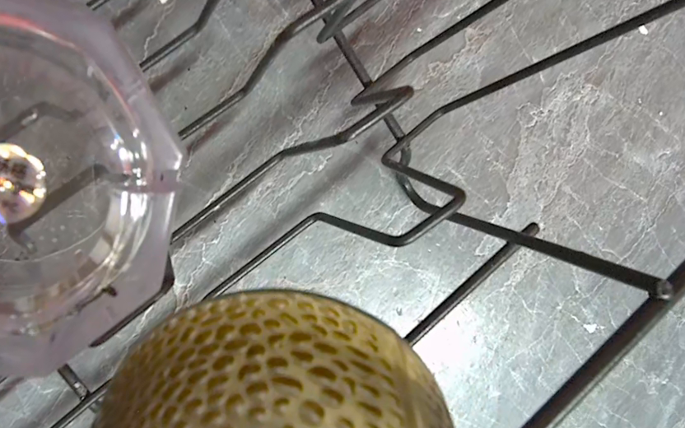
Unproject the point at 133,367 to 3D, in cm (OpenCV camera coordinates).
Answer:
(-3.4, 2.3, 8.6)

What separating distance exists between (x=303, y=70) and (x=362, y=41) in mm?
30

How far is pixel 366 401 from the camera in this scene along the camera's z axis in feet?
0.260

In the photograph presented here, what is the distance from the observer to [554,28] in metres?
0.280

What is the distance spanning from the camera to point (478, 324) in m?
0.269

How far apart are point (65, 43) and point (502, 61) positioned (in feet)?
0.717

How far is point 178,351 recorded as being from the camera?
83 mm

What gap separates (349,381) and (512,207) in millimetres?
210

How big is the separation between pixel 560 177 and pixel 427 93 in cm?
7.9

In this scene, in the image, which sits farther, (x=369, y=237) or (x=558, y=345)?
(x=558, y=345)

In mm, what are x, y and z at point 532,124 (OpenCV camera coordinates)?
(86, -39, 277)

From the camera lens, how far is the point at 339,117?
0.240 m

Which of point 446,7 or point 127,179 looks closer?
point 127,179

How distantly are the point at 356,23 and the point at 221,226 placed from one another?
99mm

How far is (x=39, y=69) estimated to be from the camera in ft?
0.291

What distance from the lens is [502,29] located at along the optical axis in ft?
0.881

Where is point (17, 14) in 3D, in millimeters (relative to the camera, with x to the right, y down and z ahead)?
(-54, -31, 86)

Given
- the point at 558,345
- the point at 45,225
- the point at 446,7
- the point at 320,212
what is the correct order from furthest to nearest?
the point at 558,345 → the point at 446,7 → the point at 320,212 → the point at 45,225

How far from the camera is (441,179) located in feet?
0.853

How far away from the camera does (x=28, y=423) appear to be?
19.6 centimetres

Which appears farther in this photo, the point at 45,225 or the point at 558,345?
the point at 558,345

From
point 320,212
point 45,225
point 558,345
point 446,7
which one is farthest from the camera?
point 558,345

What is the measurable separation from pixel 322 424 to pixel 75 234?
0.185 ft
